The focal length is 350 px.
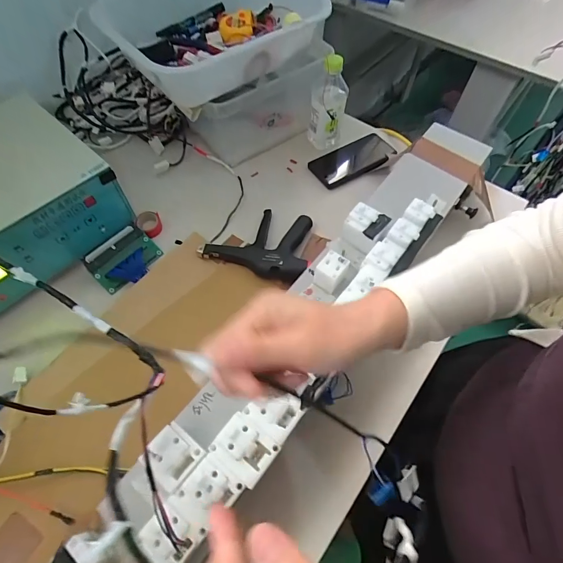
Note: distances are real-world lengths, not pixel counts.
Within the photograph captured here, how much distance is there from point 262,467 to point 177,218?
0.43 metres

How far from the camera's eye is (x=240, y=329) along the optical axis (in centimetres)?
21.9

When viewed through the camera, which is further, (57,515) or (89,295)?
(89,295)

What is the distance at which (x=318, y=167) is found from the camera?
2.354 feet

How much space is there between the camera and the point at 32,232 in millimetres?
486

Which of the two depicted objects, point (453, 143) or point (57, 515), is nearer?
point (57, 515)

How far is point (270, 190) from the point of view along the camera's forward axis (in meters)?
0.66

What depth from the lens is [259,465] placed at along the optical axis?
1.094 ft

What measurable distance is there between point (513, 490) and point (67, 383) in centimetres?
51.6

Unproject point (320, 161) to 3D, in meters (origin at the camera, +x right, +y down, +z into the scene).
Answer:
(0.078, -0.241, 0.710)

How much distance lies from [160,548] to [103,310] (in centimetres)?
38.7

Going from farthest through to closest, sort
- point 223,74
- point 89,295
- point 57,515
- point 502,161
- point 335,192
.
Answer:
point 502,161
point 335,192
point 89,295
point 223,74
point 57,515

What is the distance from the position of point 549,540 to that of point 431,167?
50.4cm

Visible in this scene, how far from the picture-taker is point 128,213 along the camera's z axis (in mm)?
589

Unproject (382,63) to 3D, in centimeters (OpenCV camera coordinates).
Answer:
(53.4, -115.0, 186.3)

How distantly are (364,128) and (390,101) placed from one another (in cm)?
205.9

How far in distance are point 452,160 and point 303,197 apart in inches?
10.22

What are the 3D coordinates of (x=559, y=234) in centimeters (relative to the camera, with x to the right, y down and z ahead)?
(23.7, -4.0, 30.2)

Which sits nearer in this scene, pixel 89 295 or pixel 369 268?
pixel 369 268

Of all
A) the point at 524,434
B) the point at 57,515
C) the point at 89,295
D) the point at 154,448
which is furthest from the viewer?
the point at 89,295

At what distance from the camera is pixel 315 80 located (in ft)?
2.19

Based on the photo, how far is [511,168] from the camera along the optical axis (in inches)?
41.64

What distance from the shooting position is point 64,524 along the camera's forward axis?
38.2 cm
